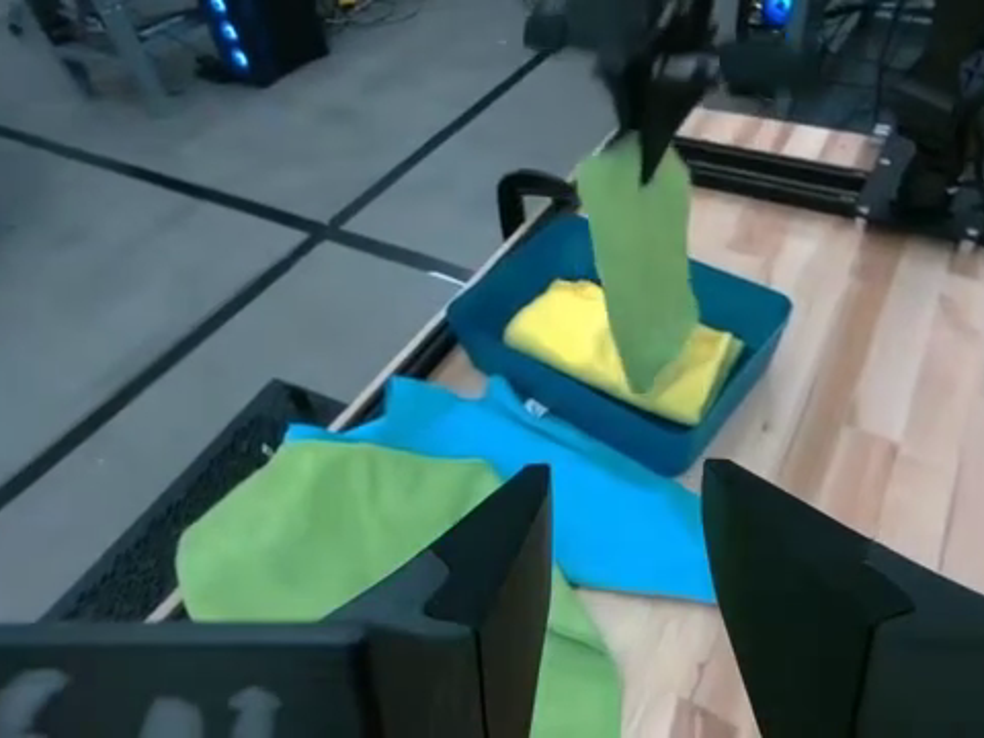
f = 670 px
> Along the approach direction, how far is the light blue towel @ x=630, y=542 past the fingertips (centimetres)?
~31.6 centimetres
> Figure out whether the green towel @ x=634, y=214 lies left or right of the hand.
right
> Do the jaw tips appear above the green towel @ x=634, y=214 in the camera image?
no
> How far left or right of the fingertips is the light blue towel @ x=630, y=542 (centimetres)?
3.9 centimetres to the right
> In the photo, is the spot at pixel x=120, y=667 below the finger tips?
yes
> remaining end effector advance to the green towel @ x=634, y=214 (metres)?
~0.367 metres
